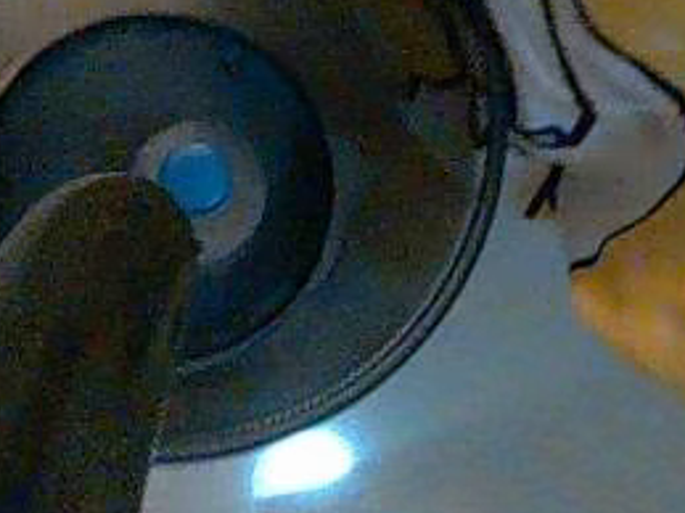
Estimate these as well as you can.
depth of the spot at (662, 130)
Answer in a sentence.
From the lens, the spot at (662, 130) is about 34.6 cm away.

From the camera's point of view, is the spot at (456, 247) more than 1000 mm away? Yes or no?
No

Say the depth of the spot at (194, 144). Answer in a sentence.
The spot at (194, 144) lies at roughly 43.8 cm from the camera.

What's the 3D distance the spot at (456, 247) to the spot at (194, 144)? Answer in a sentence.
The segment joining the spot at (456, 247) and the spot at (194, 144) has a length of 11.4 cm.

